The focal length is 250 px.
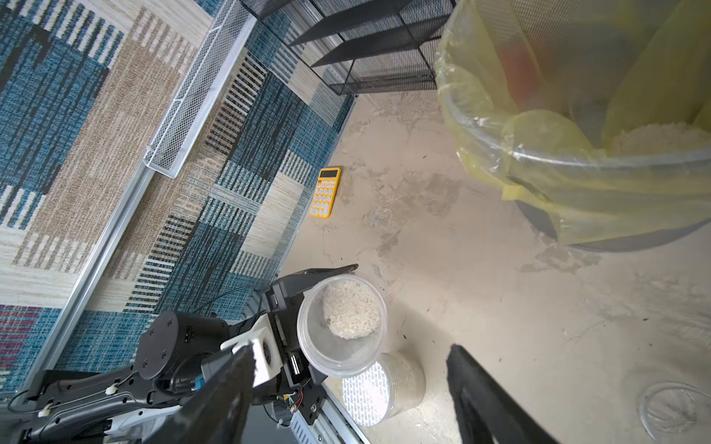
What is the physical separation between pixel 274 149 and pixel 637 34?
71.9cm

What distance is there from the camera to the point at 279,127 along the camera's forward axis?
0.734 metres

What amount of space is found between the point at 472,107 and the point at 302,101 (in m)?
0.654

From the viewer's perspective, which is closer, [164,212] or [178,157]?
[178,157]

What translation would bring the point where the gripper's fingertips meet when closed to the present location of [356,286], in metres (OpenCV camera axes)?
(0.003, -0.004, 0.094)

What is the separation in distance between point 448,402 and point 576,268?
10.38 inches

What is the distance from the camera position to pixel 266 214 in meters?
0.784

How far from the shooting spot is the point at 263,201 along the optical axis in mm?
766

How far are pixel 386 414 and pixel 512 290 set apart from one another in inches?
9.86

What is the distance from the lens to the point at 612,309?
31.2cm

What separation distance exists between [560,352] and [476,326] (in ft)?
0.338

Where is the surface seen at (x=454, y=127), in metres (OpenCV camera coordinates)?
(0.091, -0.077, 0.221)

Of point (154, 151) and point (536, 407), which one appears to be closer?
point (536, 407)

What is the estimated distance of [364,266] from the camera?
574 millimetres

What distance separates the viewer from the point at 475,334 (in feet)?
1.301

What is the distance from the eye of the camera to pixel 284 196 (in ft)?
2.648

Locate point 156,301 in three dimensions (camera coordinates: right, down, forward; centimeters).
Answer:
(-50.6, 19.9, 64.9)

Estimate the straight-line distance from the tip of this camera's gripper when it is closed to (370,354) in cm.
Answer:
8.5

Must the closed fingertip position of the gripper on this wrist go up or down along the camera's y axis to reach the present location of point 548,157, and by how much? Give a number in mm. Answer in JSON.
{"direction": "up", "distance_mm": 87}

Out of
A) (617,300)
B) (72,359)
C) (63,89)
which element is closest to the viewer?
(617,300)

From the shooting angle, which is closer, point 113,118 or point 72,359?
point 113,118

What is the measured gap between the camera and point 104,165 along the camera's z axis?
51.2 centimetres

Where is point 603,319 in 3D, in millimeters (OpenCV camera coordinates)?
(318, 117, 315)

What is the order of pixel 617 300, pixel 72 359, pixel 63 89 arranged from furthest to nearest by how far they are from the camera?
pixel 72 359, pixel 63 89, pixel 617 300

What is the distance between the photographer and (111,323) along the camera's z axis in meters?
0.597

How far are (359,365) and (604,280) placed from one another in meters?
0.359

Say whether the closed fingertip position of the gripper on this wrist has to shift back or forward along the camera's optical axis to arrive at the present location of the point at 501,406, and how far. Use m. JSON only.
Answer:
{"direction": "back", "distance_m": 0.029}
